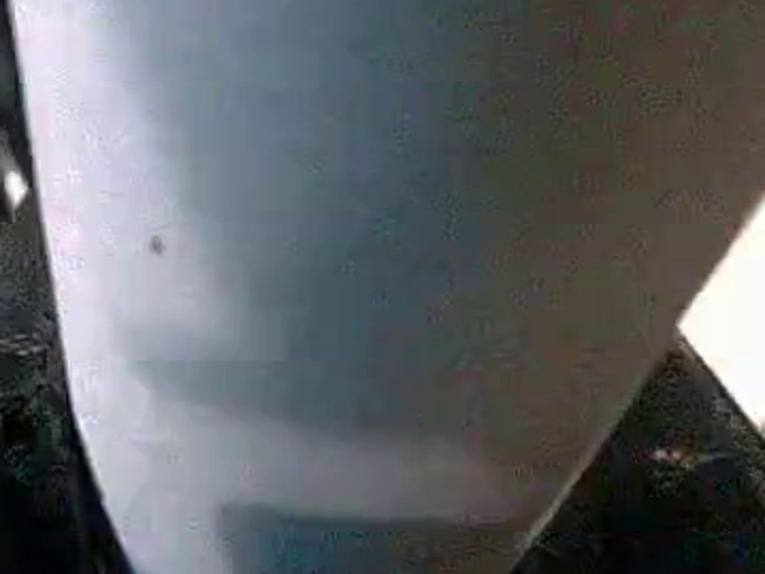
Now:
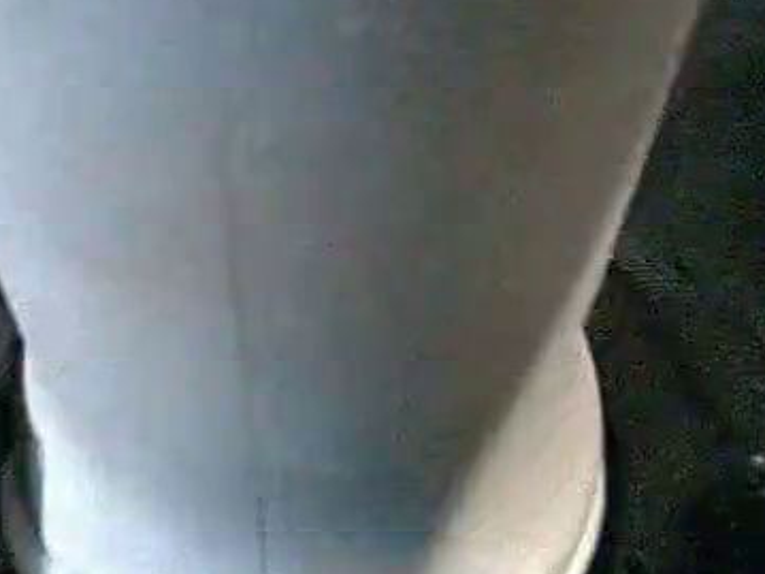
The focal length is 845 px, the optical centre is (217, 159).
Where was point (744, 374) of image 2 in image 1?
on the gripper
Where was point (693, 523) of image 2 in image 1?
on the gripper
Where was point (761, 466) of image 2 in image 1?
on the gripper
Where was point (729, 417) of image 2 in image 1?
on the gripper
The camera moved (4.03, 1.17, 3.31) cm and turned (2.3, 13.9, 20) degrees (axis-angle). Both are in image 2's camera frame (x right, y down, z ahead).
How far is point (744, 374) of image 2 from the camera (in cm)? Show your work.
Same point in image 1: it moves with the camera, so can't triangulate
Estimated depth ≈ 6.7 cm
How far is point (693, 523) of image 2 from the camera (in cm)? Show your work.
Same point in image 1: it moves with the camera, so can't triangulate
Estimated depth ≈ 6.4 cm
